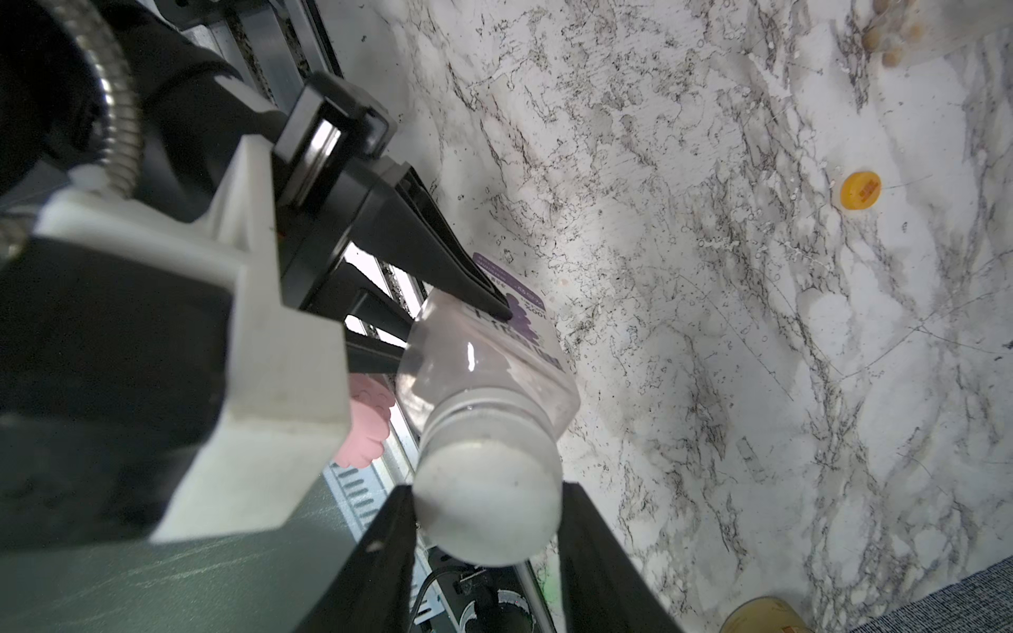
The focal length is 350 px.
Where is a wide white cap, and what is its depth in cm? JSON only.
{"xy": [487, 492], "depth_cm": 8.6}
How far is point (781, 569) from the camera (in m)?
0.40
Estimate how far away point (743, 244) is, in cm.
30.6
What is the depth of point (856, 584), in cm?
41.7
